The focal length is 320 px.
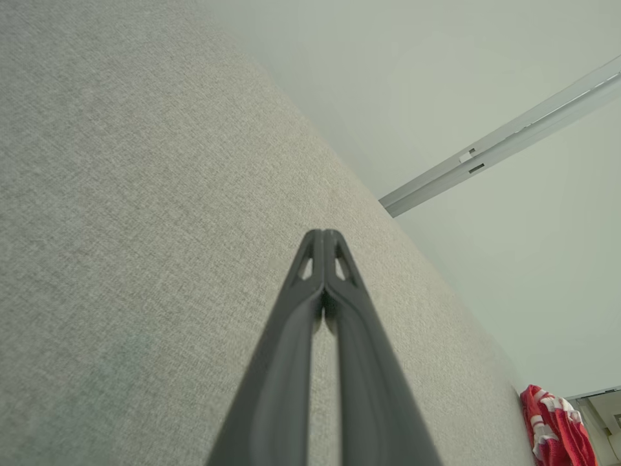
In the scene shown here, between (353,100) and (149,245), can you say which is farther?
(353,100)

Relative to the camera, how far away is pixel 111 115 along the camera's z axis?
18.0 cm

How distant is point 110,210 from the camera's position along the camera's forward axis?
0.157 metres

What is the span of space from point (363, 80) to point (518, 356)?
0.999m

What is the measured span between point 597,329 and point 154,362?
1206 millimetres

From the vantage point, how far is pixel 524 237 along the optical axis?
2.595 ft

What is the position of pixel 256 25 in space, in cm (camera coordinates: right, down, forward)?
(-10.9, -42.2, 61.8)

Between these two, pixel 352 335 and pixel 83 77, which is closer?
pixel 352 335

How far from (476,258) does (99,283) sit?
901mm

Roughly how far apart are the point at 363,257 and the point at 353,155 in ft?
1.548

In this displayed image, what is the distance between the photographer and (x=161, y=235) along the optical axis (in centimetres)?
17.1

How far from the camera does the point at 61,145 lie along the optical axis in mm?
152

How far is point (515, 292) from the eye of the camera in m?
0.893

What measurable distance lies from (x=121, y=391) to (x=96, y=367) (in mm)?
15

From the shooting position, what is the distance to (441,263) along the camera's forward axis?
2.923 ft

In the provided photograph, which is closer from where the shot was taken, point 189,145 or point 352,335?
point 352,335

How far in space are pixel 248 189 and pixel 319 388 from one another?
14.8cm

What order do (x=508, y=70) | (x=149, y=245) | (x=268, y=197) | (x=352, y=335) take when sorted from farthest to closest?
(x=508, y=70) > (x=268, y=197) > (x=149, y=245) > (x=352, y=335)

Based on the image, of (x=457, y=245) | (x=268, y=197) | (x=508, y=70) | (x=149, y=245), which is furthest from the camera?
(x=457, y=245)

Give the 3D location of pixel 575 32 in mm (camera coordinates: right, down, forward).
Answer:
(473, -357, 526)

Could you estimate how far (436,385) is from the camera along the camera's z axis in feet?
1.037

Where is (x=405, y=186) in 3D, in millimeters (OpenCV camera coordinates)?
(234, -115, 774)

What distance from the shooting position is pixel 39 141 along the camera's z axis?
145 mm
